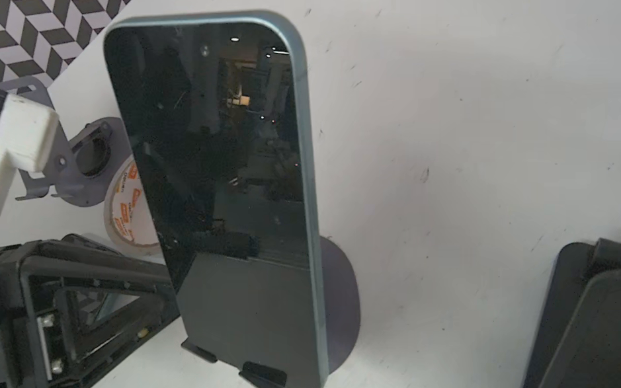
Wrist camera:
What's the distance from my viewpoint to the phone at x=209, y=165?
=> 13.8 centimetres
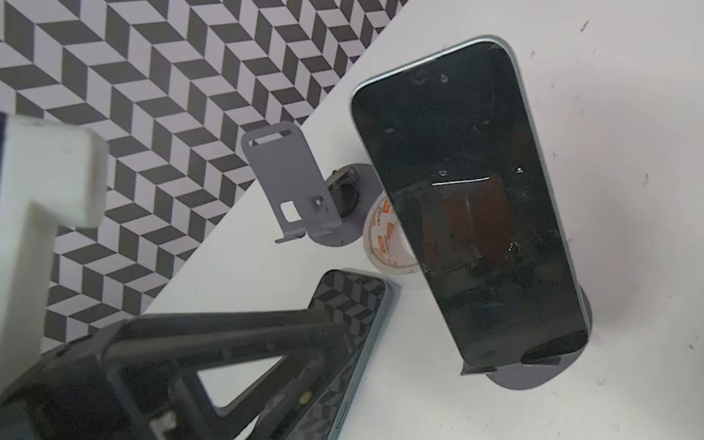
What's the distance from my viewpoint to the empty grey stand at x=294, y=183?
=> 38.8 centimetres
